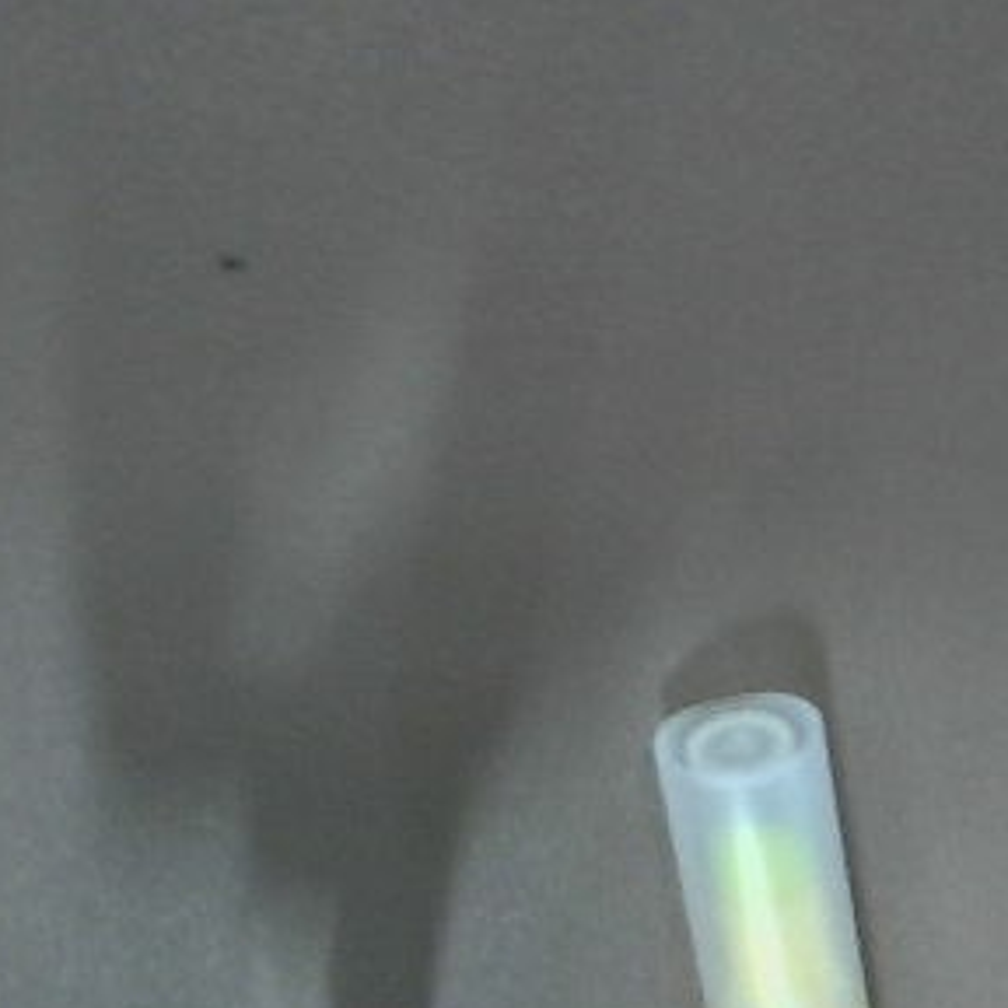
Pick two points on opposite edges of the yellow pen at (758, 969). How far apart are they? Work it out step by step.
Actual size ≈ 1.6 cm
Endpoints: (698, 979), (864, 952)
Size in the image = √((864 − 698)² + (979 − 952)²) = 168 px
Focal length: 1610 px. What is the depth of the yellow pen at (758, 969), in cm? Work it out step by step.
Depth = focal length × actual size ÷ size in the image = 1610 × 1.6 ÷ 168 = 15.3 cm
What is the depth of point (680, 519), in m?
0.148
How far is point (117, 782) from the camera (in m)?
0.152
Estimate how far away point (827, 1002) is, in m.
0.151
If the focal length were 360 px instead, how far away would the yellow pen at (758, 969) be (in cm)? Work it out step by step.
Depth = focal length × actual size ÷ size in the image = 360 × 1.6 ÷ 168 = 3.4 cm
